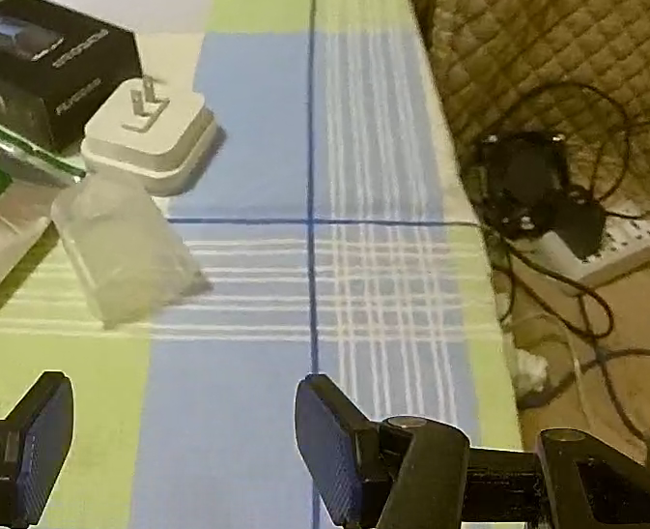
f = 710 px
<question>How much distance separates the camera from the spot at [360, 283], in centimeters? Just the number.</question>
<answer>36</answer>
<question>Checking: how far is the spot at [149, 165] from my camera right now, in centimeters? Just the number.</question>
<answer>37</answer>
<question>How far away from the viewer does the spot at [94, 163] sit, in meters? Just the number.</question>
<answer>0.38</answer>
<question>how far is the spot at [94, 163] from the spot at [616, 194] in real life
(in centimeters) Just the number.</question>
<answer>65</answer>
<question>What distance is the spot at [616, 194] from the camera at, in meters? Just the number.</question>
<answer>0.81</answer>
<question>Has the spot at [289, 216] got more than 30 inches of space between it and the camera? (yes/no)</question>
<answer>No.</answer>
